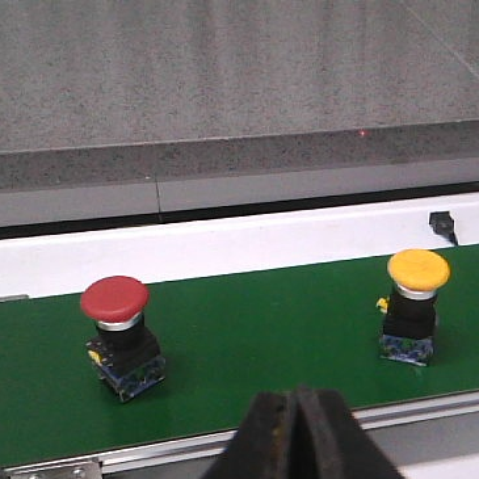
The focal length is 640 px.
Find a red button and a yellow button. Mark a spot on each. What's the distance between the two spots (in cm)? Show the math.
Red button: pixel (114, 298), depth ≈ 37.7 cm
Yellow button: pixel (417, 269), depth ≈ 40.2 cm
Difference in the image plane ≈ 18.3 cm
Depth difference = 40.2 - 37.7 = 2.5 cm
Straight-line distance = √(difference in the image plane² + depth difference²) = √(18.3² + 2.5²) = 18.5 cm
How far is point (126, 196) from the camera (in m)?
0.654
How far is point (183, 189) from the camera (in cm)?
66.3
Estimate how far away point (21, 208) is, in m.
0.641
